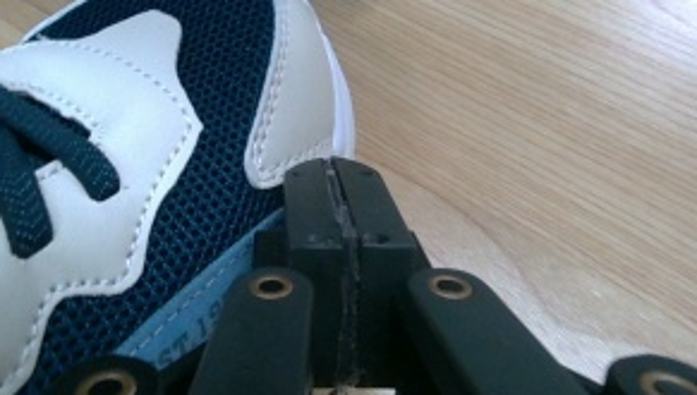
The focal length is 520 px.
The estimated depth of the spot at pixel (x=281, y=123) from the camera is 97 mm.
The estimated depth of the spot at pixel (x=235, y=92) from the camera is 111 mm.
The estimated depth of the spot at pixel (x=602, y=123) from the camera is 153 mm.
The estimated depth of the spot at pixel (x=173, y=231) from the camera is 99 mm.
The estimated depth of the spot at pixel (x=425, y=5) from the camera is 173 mm.
The estimated depth of the spot at pixel (x=408, y=118) from the camera is 154 mm.
Looking through the camera, the spot at pixel (x=379, y=240) is about 81 mm away.
